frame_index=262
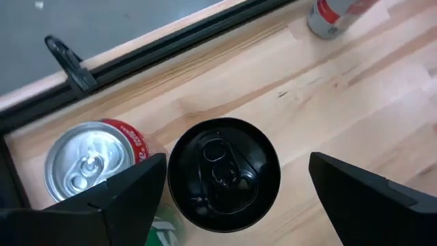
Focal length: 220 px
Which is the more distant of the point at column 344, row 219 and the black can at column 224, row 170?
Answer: Of the point at column 344, row 219 and the black can at column 224, row 170, the one farther from the camera is the black can at column 224, row 170.
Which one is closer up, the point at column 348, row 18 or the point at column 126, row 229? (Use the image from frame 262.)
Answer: In the depth comparison of the point at column 348, row 18 and the point at column 126, row 229, the closer one is the point at column 126, row 229.
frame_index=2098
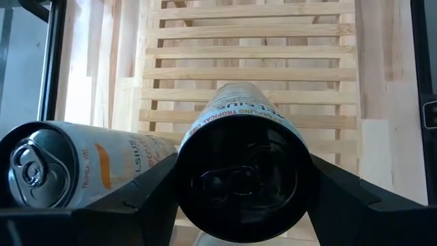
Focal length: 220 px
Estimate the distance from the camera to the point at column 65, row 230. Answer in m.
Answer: The point at column 65, row 230 sits 0.036 metres from the camera.
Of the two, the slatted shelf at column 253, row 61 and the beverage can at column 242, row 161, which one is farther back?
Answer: Of the slatted shelf at column 253, row 61 and the beverage can at column 242, row 161, the one with the larger depth is the slatted shelf.
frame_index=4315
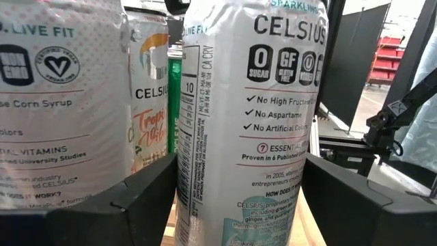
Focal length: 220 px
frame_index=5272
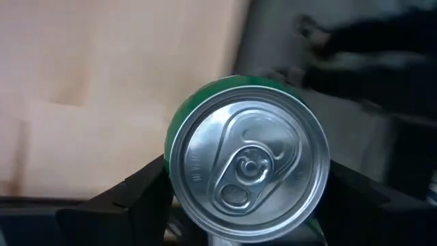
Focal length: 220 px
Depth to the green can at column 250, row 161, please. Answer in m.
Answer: The green can at column 250, row 161 sits 0.077 metres from the camera.
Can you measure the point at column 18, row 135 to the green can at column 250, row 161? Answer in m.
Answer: The actual distance between the point at column 18, row 135 and the green can at column 250, row 161 is close to 0.235 metres.
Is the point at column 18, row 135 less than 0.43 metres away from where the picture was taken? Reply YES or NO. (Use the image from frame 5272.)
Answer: YES
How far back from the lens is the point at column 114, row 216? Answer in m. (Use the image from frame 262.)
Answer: In camera coordinates, the point at column 114, row 216 has a depth of 0.064 metres.
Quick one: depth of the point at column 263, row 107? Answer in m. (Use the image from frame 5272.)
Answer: The depth of the point at column 263, row 107 is 0.076 metres.
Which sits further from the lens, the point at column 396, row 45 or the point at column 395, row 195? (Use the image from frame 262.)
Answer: Of the point at column 395, row 195 and the point at column 396, row 45, the more remote from the camera is the point at column 396, row 45.
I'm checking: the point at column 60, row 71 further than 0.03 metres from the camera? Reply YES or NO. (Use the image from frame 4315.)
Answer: YES
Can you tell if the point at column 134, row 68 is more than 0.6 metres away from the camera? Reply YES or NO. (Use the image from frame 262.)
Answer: NO
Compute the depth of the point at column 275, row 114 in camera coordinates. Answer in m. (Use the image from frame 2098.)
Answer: Seen from the camera, the point at column 275, row 114 lies at a depth of 0.088 metres.
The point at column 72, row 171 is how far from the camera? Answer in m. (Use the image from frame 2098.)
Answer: The distance between the lens and the point at column 72, row 171 is 0.115 metres.
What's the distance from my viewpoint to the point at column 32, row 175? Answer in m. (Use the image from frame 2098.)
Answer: The photo places the point at column 32, row 175 at a depth of 0.115 metres.
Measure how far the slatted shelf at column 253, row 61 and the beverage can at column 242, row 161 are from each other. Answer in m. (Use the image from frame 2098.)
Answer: distance from the slatted shelf at column 253, row 61 to the beverage can at column 242, row 161 is roughly 0.206 metres
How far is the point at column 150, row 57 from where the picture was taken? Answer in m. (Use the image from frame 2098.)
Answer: From the lens, the point at column 150, row 57 is about 0.289 metres away.
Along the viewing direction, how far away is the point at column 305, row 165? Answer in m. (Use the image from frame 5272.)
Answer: Measured from the camera, the point at column 305, row 165 is 0.077 metres away.
